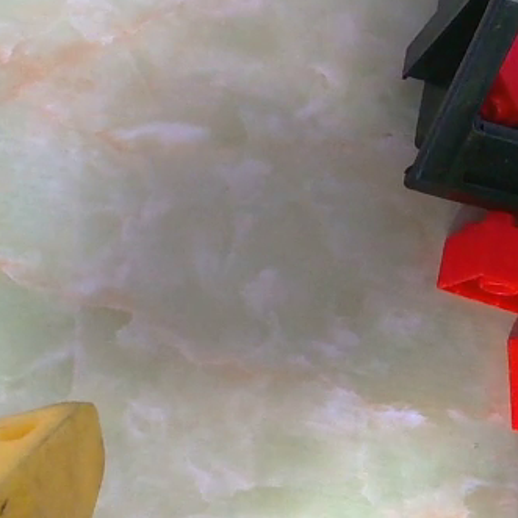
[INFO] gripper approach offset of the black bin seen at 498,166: 108 mm
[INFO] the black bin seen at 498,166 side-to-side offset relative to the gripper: Right by 56 mm
